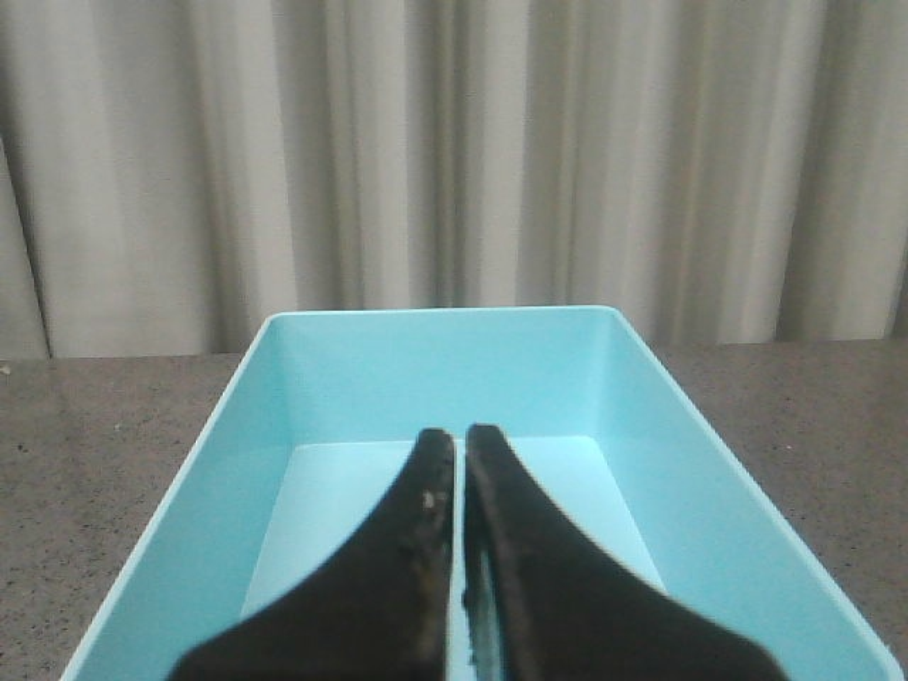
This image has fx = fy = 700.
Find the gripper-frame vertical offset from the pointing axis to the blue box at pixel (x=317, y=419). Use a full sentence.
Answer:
In the gripper's frame, the vertical correction needed to align with the blue box at pixel (x=317, y=419) is 174 mm down.
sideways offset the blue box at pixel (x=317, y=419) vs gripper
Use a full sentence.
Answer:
The off-center distance of the blue box from the gripper centerline is 93 mm to the left.
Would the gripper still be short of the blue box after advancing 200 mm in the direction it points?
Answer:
yes
